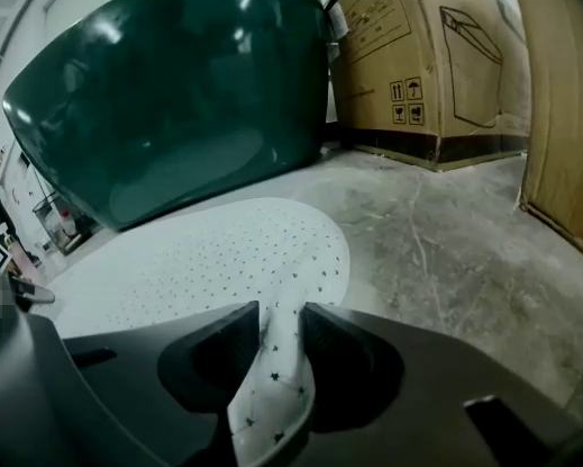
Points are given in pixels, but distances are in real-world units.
[INFO] straight-line distance the spot at pixel column 264, row 131 to the spot at pixel column 301, row 231: 30 cm
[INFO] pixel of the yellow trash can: not in view
[INFO] depth of the bathtub near column 169, row 88: 23 cm
